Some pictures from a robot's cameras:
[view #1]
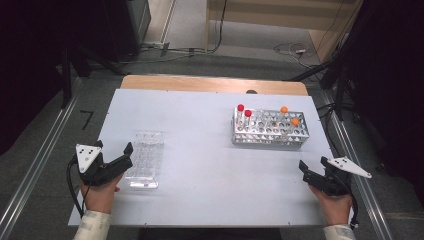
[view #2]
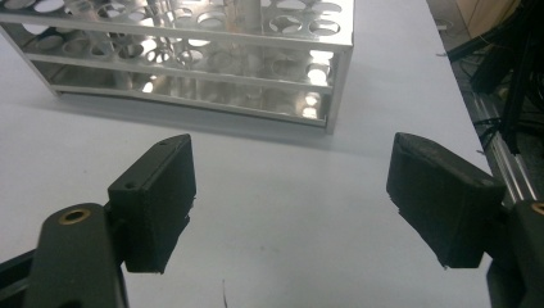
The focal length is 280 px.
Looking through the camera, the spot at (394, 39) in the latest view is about 29.1 centimetres away.
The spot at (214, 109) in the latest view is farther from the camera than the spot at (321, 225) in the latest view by 6.0 centimetres.
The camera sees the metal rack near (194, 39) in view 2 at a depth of 16.8 centimetres.
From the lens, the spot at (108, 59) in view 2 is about 19.6 centimetres away.
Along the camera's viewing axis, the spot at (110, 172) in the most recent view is 19.3 centimetres out.
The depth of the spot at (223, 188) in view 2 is 18.4 centimetres.
